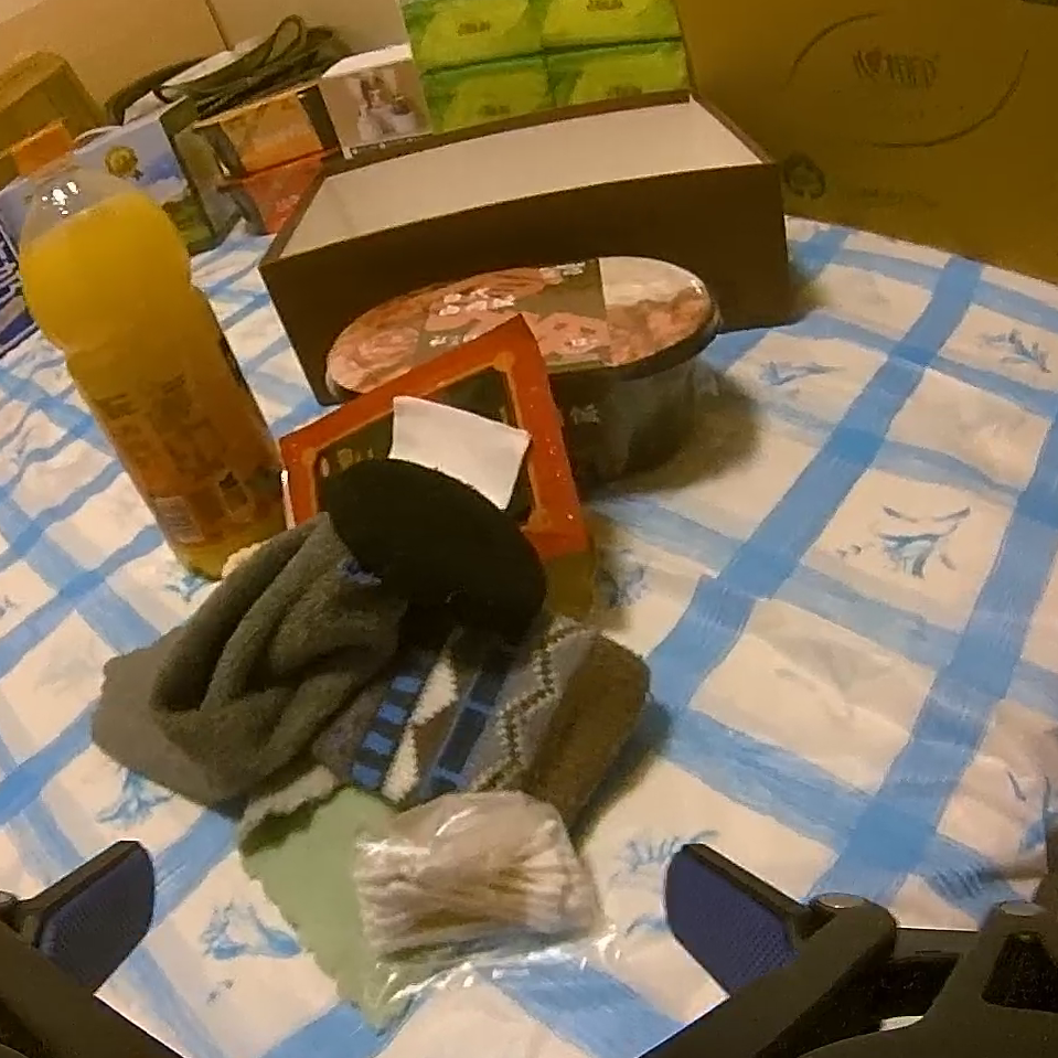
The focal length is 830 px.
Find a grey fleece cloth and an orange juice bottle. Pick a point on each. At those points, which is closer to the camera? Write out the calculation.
Grey fleece cloth: pixel (212, 709), depth ≈ 32.1 cm
Orange juice bottle: pixel (114, 296), depth ≈ 36.6 cm
Comparison: 32.1 < 36.6
Closer to the camera: grey fleece cloth
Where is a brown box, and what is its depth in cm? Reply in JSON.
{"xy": [653, 177], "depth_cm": 42.4}
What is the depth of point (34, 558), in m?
0.567
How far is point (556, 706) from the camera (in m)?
0.301
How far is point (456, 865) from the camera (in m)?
0.269
